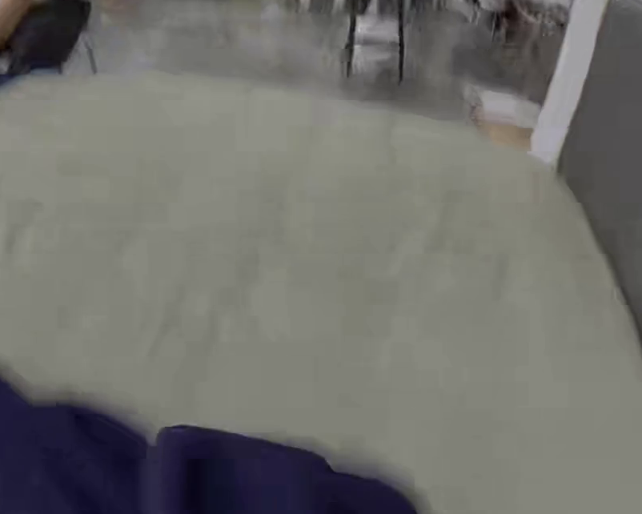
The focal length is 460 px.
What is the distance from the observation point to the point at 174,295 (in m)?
0.389

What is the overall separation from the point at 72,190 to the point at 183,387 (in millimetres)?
334

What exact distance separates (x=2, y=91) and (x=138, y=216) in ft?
2.246

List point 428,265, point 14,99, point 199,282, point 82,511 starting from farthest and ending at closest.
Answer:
1. point 14,99
2. point 428,265
3. point 199,282
4. point 82,511

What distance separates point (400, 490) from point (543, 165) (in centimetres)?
75.6

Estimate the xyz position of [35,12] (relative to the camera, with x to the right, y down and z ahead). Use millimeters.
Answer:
(-749, -774, 1054)

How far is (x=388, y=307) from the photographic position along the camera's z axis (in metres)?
0.428

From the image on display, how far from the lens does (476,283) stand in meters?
0.488

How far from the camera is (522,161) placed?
2.714 ft

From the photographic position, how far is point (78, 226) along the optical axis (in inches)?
17.60

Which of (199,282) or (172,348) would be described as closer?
(172,348)

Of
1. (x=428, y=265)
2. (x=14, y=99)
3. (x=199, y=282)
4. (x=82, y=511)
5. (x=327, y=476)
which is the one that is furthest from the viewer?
(x=14, y=99)

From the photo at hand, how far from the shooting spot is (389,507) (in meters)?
0.268

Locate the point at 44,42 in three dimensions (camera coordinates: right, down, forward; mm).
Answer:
(-703, -648, 1040)

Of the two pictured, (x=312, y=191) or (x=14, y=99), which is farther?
(x=14, y=99)

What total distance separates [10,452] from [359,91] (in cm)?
273.5

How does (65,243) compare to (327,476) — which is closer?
(327,476)

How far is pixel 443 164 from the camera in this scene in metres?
0.719

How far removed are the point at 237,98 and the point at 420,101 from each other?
84.77 inches

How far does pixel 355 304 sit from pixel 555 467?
226 mm

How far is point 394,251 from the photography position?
1.642 feet

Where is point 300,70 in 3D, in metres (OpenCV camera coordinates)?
(-0.073, -1.222, 2.891)

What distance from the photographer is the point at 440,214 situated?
1.933ft
